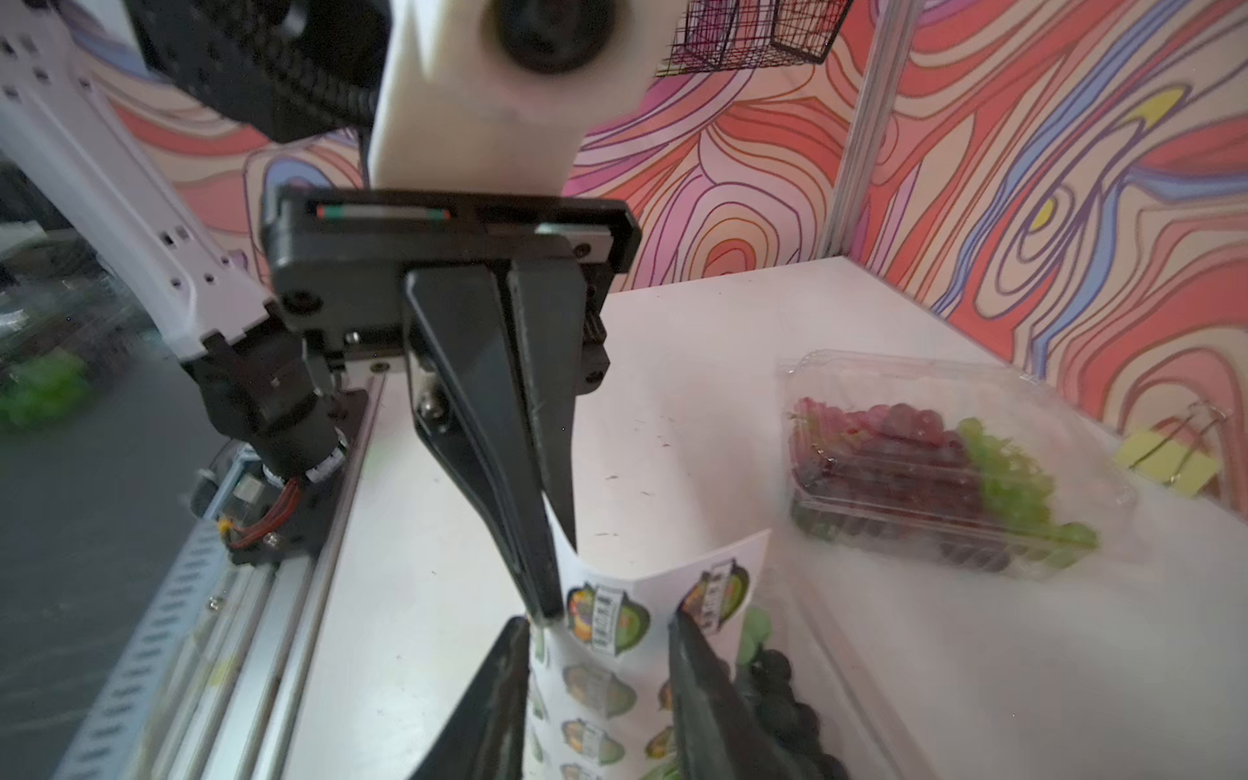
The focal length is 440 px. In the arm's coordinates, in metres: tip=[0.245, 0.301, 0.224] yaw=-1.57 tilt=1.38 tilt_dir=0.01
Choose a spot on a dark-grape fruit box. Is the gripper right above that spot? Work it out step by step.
Dark-grape fruit box: at (946, 464)
Spot straight below the gripper: (606, 638)
Offset right in the image ≈ 0.248 m
Offset up in the image ≈ 0.182 m
Image right, in the arm's axes = (cos(yaw), sin(yaw)) = (cos(-1.57), sin(-1.57)) = (0.001, -1.000)
Image up, in the arm's axes = (-sin(yaw), cos(yaw)) = (1.000, 0.001)
Move = offset right × image right + offset up × image up = 0.248 × (0.001, -1.000) + 0.182 × (1.000, 0.001) = (0.182, -0.248) m
Goal = tip + move = (0.245, 0.301) + (0.182, -0.248) = (0.427, 0.053) m
Distance to move = √(0.182² + (-0.248)²) = 0.308 m
Lined up (within 0.02 m)? 0.308 ≥ 0.02, so no
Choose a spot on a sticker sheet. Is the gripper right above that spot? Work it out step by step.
Sticker sheet: at (600, 691)
Spot straight below the gripper: (606, 638)
Offset right in the image ≈ -0.002 m
Offset up in the image ≈ -0.003 m
Image right, in the arm's axes = (cos(yaw), sin(yaw)) = (cos(-1.57), sin(-1.57)) = (0.001, -1.000)
Image up, in the arm's axes = (-sin(yaw), cos(yaw)) = (1.000, 0.001)
Move = offset right × image right + offset up × image up = -0.002 × (0.001, -1.000) + (-0.003) × (1.000, 0.001) = (-0.003, 0.002) m
Goal = tip + move = (0.245, 0.301) + (-0.003, 0.002) = (0.242, 0.303) m
Distance to move = √((-0.003)² + 0.002²) = 0.004 m
Lined up (within 0.02 m)? 0.004 < 0.02, so yes
